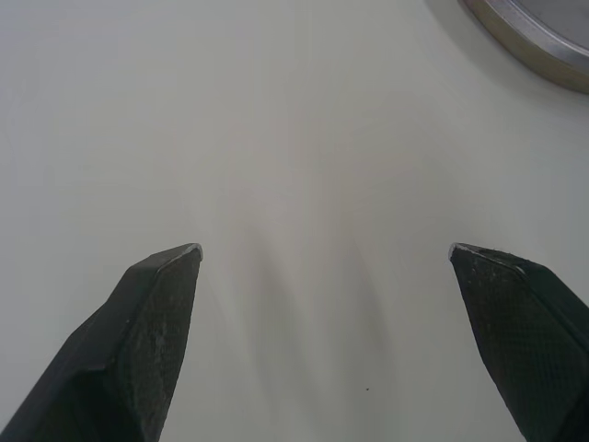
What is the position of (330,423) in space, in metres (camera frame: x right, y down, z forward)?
(0.014, 0.078, 0.140)

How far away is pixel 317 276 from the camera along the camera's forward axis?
6.09 inches

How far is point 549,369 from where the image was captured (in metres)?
0.06

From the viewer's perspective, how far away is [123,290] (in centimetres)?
6.7

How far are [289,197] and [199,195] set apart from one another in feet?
0.14

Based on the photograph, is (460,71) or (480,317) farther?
(460,71)

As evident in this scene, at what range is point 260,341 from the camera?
0.15 meters

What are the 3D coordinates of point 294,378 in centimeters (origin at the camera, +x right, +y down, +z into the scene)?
(-0.1, 6.3, 14.5)

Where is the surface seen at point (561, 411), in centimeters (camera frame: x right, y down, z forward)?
(4.5, 3.2, 6.1)

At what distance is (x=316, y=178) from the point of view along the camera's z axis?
0.16 metres

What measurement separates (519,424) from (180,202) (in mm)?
144

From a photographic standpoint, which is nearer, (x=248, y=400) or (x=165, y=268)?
(x=165, y=268)

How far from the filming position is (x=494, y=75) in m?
0.17

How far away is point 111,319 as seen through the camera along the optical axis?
2.40 inches

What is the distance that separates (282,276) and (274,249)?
1.3 cm

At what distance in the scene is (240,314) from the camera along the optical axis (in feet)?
0.50

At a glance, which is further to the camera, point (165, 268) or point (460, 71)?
point (460, 71)

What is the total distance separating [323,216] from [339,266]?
0.02m

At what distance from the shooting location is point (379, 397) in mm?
139

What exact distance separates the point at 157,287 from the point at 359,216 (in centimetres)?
10.5

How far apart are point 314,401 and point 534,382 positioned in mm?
93
